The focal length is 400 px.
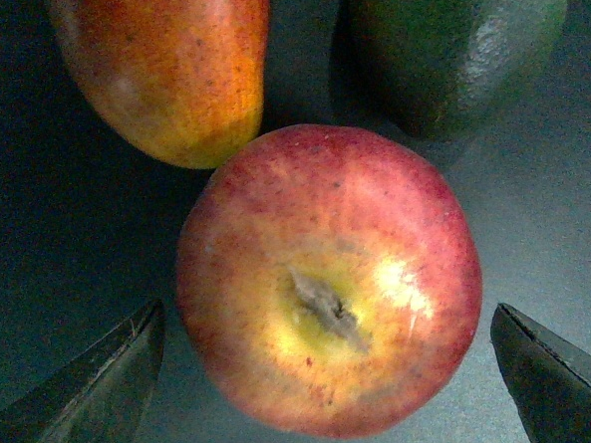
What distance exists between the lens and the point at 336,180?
0.254 feet

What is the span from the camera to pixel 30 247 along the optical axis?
0.490 ft

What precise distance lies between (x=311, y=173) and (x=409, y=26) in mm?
54

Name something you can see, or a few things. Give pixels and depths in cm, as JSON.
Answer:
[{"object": "apple", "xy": [331, 282], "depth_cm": 7.4}, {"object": "dark green fruit", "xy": [454, 48], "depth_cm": 9.9}, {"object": "orange-red fruit", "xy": [170, 68], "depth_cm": 9.9}]

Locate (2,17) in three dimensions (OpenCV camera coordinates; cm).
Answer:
(-11.0, -7.7, 14.9)

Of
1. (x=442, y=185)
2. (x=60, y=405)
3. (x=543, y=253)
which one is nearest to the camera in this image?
(x=60, y=405)

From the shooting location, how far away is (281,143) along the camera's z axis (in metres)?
0.09

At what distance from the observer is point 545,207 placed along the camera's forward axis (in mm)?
145

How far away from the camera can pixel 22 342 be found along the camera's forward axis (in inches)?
5.85

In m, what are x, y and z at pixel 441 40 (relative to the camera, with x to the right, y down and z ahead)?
(0.037, -0.046, 0.100)

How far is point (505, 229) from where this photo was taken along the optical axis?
0.475 feet

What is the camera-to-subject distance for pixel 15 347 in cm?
14.9

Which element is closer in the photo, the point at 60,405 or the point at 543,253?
the point at 60,405

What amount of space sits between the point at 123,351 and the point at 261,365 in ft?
0.09

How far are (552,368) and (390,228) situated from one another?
44 millimetres

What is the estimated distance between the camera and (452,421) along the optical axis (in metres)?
0.14

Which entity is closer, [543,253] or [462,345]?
[462,345]
